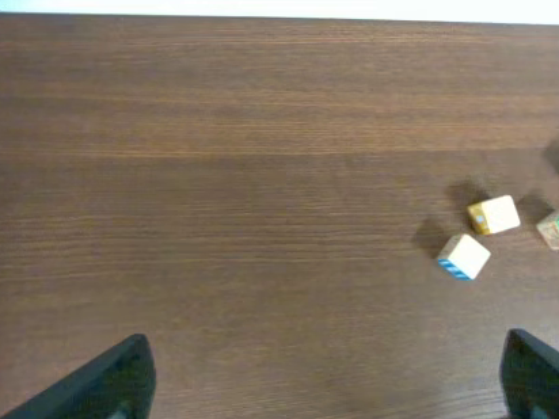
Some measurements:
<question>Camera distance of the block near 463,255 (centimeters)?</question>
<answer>Roughly 40.0 cm from the viewpoint.</answer>
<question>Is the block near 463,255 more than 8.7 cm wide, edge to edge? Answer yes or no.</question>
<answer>No.</answer>
